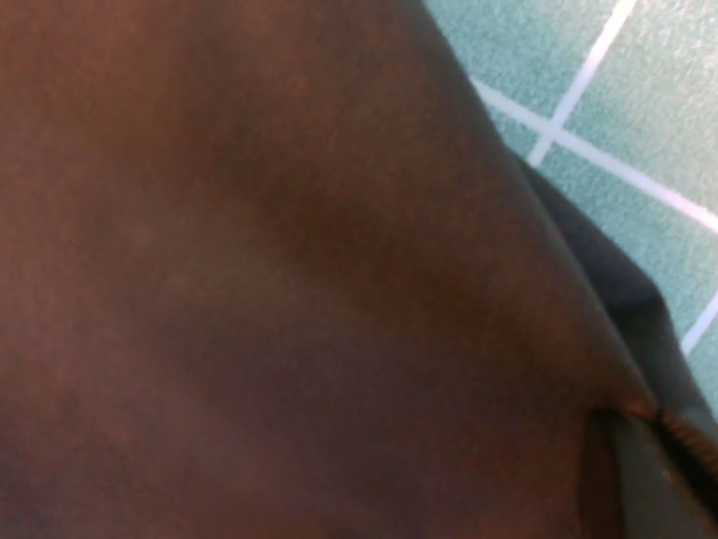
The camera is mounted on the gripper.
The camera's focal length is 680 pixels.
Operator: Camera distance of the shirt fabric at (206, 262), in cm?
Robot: Approximately 13.2 cm
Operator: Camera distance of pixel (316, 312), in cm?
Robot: Approximately 13.1 cm
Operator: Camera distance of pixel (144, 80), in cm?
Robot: Approximately 12.4 cm
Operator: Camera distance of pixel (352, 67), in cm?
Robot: Approximately 12.0 cm
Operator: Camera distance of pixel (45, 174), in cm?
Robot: Approximately 13.2 cm
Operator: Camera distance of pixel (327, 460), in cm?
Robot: Approximately 13.9 cm
